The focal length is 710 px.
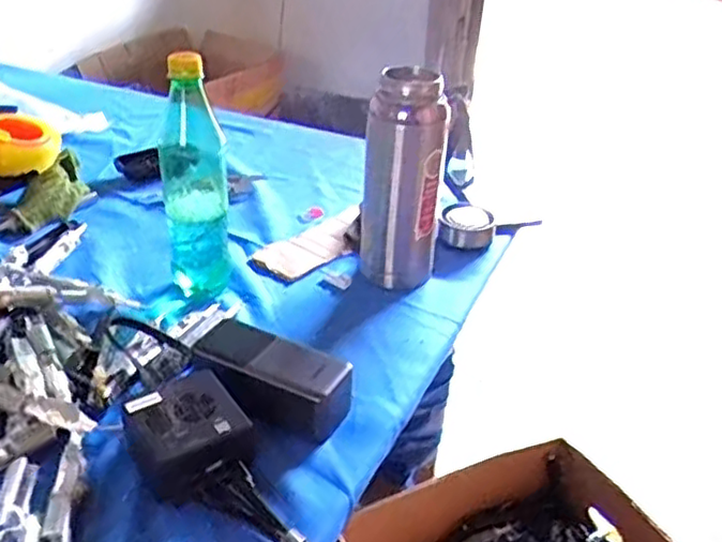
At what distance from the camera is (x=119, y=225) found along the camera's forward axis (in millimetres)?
839

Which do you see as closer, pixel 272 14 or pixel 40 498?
pixel 40 498

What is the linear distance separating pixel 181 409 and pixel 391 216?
0.306 metres

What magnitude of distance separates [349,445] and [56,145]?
0.619m

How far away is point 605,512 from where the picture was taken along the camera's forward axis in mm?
1112

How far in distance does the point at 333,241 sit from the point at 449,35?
1.564 metres

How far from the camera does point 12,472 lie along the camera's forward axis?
50.5 cm

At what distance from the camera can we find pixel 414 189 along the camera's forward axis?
709 millimetres

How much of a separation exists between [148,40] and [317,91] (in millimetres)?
619

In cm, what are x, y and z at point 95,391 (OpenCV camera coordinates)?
(-21.3, 9.7, 57.4)

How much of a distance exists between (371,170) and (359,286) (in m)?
0.122

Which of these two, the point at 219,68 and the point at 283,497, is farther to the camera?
the point at 219,68

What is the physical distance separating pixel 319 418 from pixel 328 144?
0.608 meters

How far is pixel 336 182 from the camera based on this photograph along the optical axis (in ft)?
3.171

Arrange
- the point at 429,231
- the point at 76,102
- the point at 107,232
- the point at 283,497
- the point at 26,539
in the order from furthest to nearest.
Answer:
the point at 76,102 → the point at 107,232 → the point at 429,231 → the point at 283,497 → the point at 26,539

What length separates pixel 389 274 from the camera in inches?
29.76

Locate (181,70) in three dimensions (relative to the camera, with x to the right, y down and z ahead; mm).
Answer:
(-158, -177, 630)

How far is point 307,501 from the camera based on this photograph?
1.693 ft

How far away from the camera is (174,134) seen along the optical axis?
65.7 cm

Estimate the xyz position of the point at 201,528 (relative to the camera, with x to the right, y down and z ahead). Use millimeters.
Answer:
(-109, 177, 490)

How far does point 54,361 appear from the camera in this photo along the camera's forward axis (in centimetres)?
59.2

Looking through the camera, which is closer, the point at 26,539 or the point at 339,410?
the point at 26,539

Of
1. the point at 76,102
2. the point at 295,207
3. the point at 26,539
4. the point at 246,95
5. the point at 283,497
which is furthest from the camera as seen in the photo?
the point at 246,95
